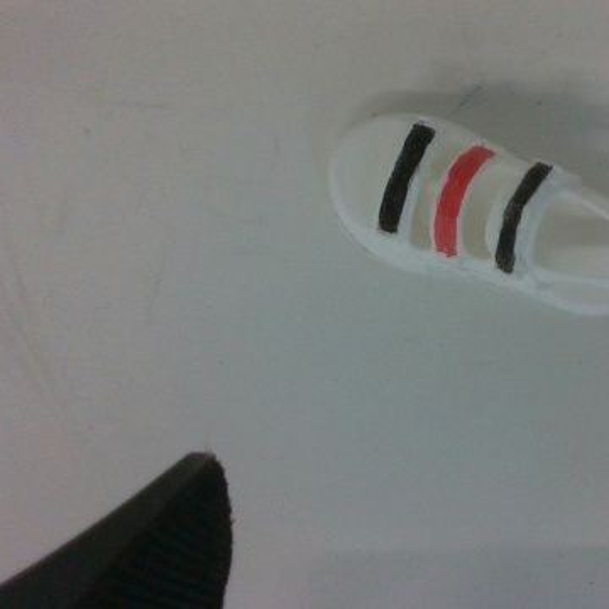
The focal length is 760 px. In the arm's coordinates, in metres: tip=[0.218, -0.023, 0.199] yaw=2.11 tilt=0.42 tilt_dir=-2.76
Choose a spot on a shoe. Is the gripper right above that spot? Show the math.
Shoe: at (488, 210)
Spot straight below the gripper: (402, 419)
Gap right in the picture ≈ 0.026 m
Gap up in the picture ≈ 0.074 m
Picture right, in the arm's axes = (cos(yaw), sin(yaw)) = (cos(2.11), sin(2.11)) = (-0.513, 0.858)
Picture up, in the arm's axes = (-sin(yaw), cos(yaw)) = (-0.858, -0.513)
Move = gap right * picture right + gap up * picture up = 0.026 * (-0.513, 0.858) + 0.074 * (-0.858, -0.513) = (-0.077, -0.016) m
Goal = tip + move = (0.218, -0.023) + (-0.077, -0.016) = (0.141, -0.039) m
Distance to move = sqrt((-0.077)^2 + (-0.016)^2) = 0.079 m
Lined up (within 0.02 m)? 0.079 >= 0.02, so no
